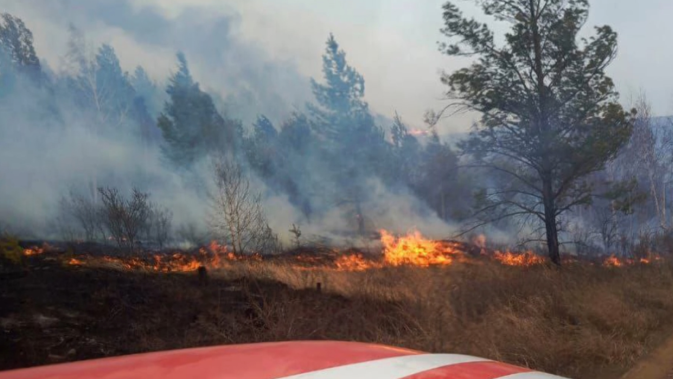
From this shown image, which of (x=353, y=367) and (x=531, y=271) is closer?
(x=353, y=367)

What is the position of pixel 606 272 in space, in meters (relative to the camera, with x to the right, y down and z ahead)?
(6.99, 2.14, 12.88)

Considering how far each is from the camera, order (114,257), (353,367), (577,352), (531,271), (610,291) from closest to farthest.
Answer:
(353,367) → (577,352) → (114,257) → (610,291) → (531,271)

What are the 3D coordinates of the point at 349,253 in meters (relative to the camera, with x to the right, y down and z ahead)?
(0.29, 1.39, 10.90)

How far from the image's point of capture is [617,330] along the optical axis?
7267 mm

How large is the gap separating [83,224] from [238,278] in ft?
8.05

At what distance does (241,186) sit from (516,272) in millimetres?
6498

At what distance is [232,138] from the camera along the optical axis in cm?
1007

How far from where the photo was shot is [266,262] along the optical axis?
29.5ft

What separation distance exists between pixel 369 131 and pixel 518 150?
445 cm

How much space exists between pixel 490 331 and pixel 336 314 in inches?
88.4

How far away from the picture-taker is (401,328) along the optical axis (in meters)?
7.11

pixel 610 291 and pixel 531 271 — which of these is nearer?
pixel 610 291

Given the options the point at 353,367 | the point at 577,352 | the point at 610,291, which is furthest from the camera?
the point at 610,291

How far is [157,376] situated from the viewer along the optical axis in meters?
1.74

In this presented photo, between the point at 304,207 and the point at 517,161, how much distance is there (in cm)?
712

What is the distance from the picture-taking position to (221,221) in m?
9.12

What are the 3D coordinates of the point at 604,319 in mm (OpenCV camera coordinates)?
(4075, 1984, 7565)

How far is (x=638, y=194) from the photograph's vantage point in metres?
14.5

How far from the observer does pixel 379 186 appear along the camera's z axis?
41.7 ft

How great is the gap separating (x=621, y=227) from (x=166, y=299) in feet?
60.0

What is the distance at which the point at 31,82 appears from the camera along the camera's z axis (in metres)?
7.64
